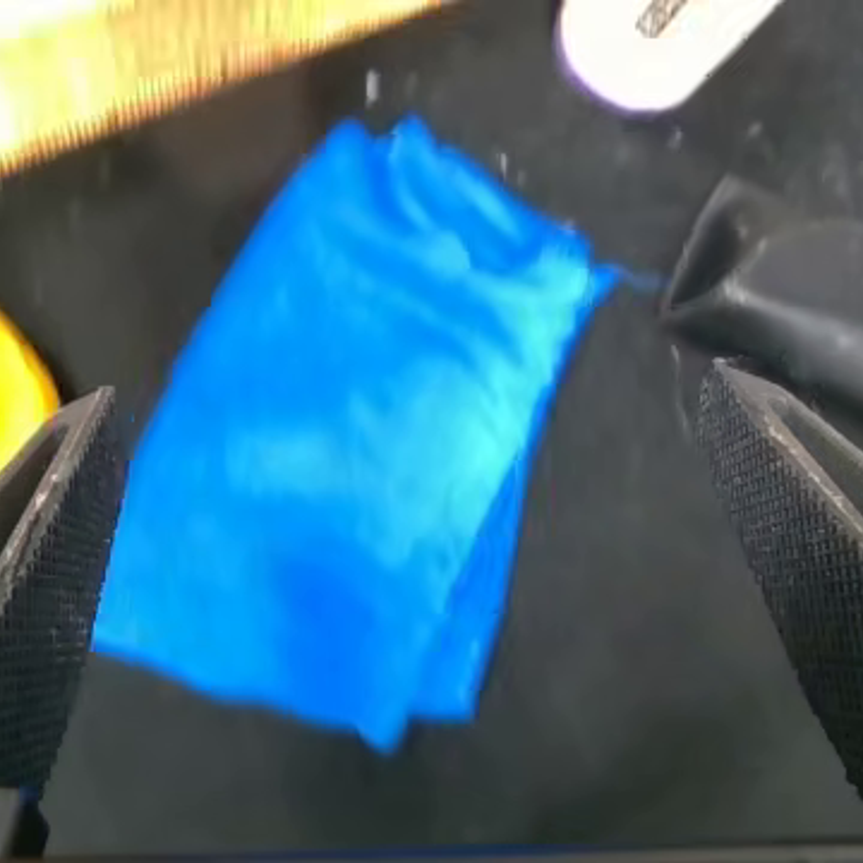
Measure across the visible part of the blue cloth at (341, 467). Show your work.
Actual span ~ 18.6 cm
Edge pixels: (265, 703), (444, 149)
Span in the image = sqrt((444 - 265)**2 + (703 - 149)**2) = 582 px
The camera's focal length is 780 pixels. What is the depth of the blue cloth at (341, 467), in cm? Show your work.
Depth = focal length * actual span / span in the image = 780 * 18.6 / 582 = 24.9 cm
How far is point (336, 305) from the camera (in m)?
0.246
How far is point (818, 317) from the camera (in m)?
0.266
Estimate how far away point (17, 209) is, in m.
0.263
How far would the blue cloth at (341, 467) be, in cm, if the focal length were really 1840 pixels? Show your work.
Depth = focal length * actual span / span in the image = 1840 * 18.6 / 582 = 58.8 cm
